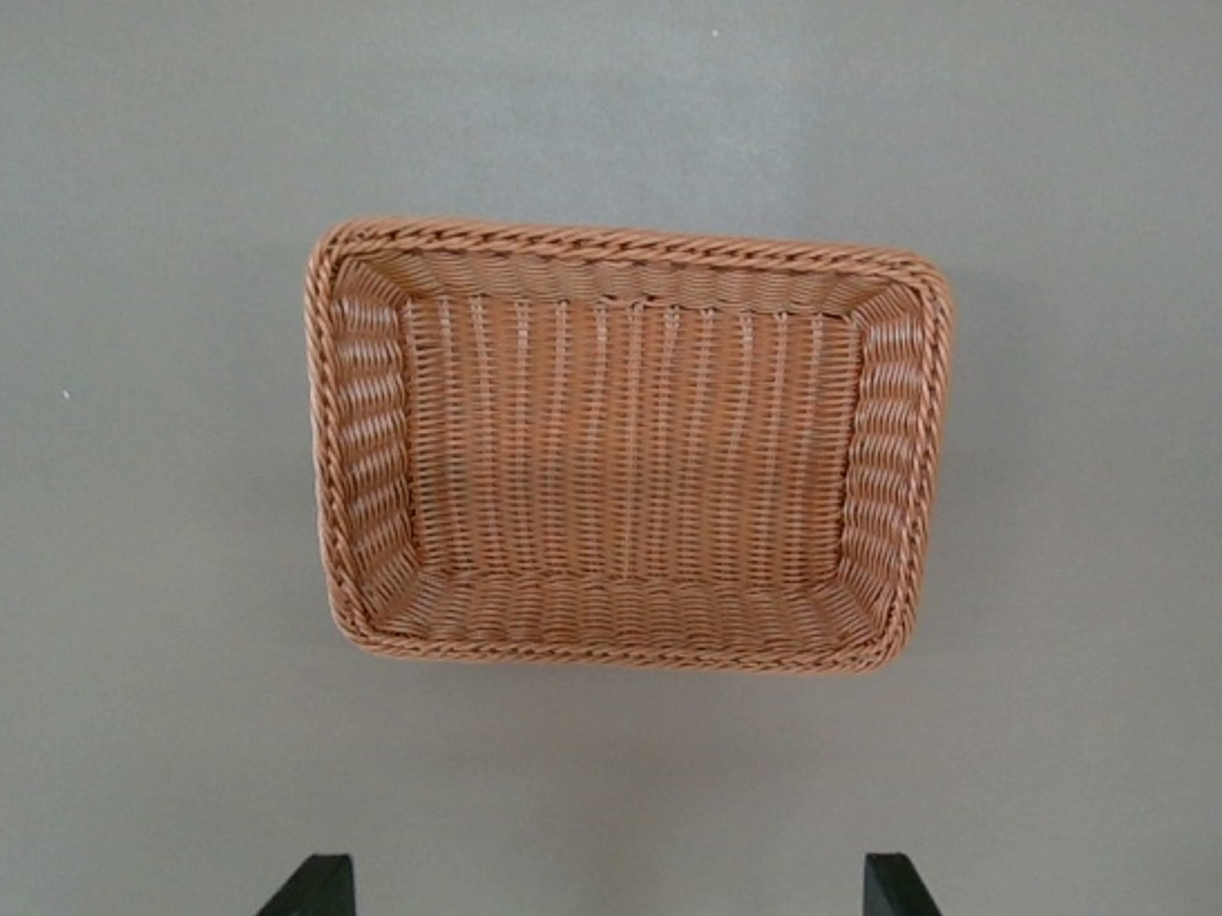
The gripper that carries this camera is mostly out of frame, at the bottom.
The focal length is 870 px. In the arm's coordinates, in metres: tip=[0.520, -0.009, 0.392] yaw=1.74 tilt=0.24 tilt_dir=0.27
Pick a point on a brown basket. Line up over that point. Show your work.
Brown basket: at (606, 445)
Where the gripper would land: (632, 444)
Offset right in the picture ≈ -0.015 m
Offset up in the picture ≈ 0.000 m
Picture right, in the arm's axes = (cos(yaw), sin(yaw)) = (cos(1.74), sin(1.74)) = (-0.168, 0.986)
Picture up, in the arm's axes = (-sin(yaw), cos(yaw)) = (-0.986, -0.168)
Move = offset right × picture right + offset up × picture up = -0.015 × (-0.168, 0.986) + 0.000 × (-0.986, -0.168) = (0.003, -0.015) m
Goal = tip + move = (0.520, -0.009) + (0.003, -0.015) = (0.523, -0.024) m
Distance to move = √(0.003² + (-0.015)²) = 0.015 m
Lined up before the move (within 0.02 m)? 0.015 < 0.02, so yes
